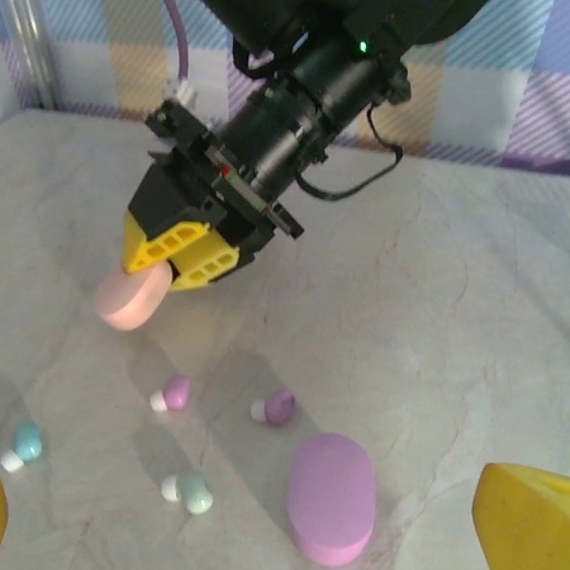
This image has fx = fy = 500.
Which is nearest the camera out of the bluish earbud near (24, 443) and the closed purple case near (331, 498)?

The nearer one is the closed purple case.

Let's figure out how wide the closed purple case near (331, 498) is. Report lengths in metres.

Approximately 0.040 metres.

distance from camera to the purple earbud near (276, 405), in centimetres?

About 28.1 centimetres.

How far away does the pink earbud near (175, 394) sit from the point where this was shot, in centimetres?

Maybe 29.1 centimetres.

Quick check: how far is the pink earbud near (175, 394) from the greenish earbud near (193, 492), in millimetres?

Best guess: 63 millimetres.

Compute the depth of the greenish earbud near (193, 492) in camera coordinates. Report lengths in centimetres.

About 24.3 centimetres from the camera.

